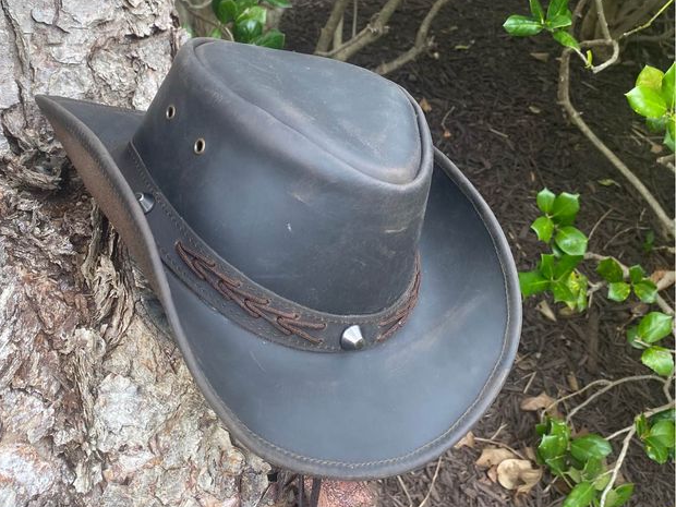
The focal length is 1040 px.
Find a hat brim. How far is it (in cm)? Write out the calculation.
Pixel: (332, 387)
Edge pixels: (37, 99), (492, 400)
Apparent size = √((492 − 37)² + (400 − 99)²) = 546 px
Actual size ≈ 33.3 cm
Depth = focal length × actual size ÷ apparent size = 1040 × 33.3 ÷ 546 = 63.4 cm
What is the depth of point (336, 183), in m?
0.577
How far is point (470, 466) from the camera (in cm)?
112.4
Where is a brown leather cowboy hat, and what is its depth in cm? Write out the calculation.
Pixel: (309, 254)
Edge pixels: (161, 87), (466, 431)
Apparent size = √((466 − 161)² + (431 − 87)²) = 460 px
Actual size ≈ 27.2 cm
Depth = focal length × actual size ÷ apparent size = 1040 × 27.2 ÷ 460 = 61.5 cm
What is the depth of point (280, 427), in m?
0.593
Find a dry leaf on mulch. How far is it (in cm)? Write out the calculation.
Pixel: (509, 470)
Edge pixels: (480, 454), (535, 483)
Apparent size = √((535 − 480)² + (483 − 454)²) = 62 px
Actual size ≈ 6.7 cm
Depth = focal length × actual size ÷ apparent size = 1040 × 6.7 ÷ 62 = 112.4 cm
